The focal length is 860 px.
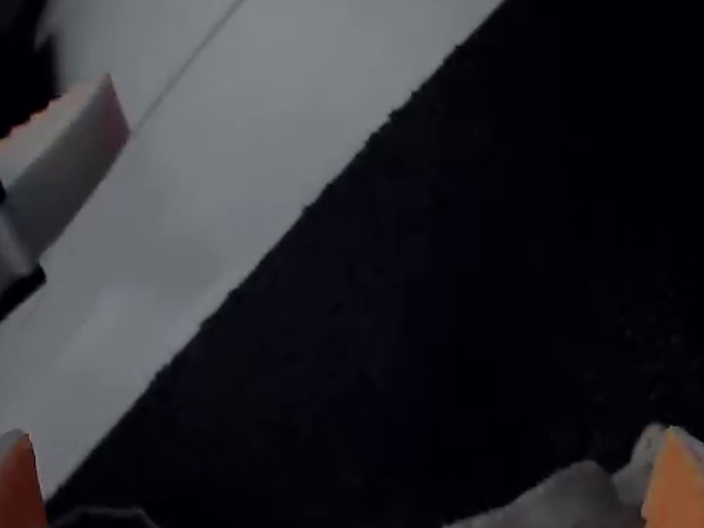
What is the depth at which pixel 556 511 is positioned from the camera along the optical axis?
17.7 centimetres

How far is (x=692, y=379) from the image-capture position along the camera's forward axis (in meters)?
0.220

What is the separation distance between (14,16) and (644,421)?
0.752 m

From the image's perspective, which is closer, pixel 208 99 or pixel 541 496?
pixel 541 496

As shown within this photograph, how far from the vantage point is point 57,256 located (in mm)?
548

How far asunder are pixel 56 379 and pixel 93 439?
71 millimetres

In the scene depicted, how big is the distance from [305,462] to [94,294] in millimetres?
233

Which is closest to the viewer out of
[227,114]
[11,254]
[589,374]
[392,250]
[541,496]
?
[11,254]

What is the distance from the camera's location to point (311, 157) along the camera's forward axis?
15.55 inches

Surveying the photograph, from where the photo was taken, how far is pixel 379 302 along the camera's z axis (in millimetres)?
311

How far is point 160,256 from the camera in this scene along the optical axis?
0.454 m

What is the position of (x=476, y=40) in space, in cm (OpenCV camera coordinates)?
(5.0, -8.9, 32.4)

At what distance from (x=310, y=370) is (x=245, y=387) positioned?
0.036m

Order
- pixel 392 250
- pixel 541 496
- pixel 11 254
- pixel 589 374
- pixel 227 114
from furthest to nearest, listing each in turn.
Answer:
1. pixel 227 114
2. pixel 392 250
3. pixel 589 374
4. pixel 541 496
5. pixel 11 254

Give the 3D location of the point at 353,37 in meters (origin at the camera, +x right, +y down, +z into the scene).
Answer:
(0.001, -0.112, 0.407)

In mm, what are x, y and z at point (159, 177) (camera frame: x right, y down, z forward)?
(-111, -51, 484)

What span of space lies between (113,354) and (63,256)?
12.0 centimetres

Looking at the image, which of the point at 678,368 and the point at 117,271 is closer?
the point at 678,368

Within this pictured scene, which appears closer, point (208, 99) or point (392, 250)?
point (392, 250)

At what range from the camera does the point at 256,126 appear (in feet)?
1.425

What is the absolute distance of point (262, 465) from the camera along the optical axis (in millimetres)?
323

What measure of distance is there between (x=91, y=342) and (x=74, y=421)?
47 millimetres

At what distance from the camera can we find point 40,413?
0.492 meters
